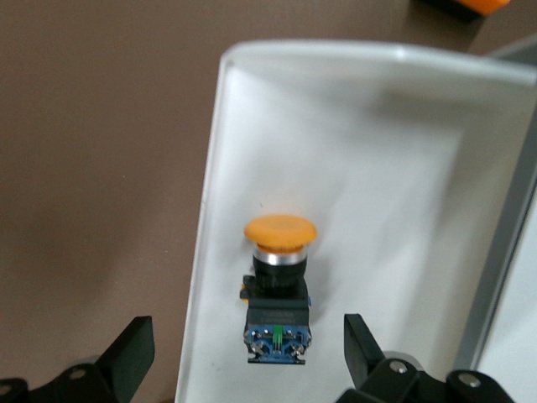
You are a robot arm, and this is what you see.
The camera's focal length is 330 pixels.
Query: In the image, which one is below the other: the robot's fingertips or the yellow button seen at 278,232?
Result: the robot's fingertips
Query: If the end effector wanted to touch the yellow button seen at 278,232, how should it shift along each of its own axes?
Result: right: 1.6 cm; up: 4.0 cm; forward: 2.4 cm
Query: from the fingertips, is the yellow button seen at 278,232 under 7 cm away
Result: yes
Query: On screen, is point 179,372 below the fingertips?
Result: yes
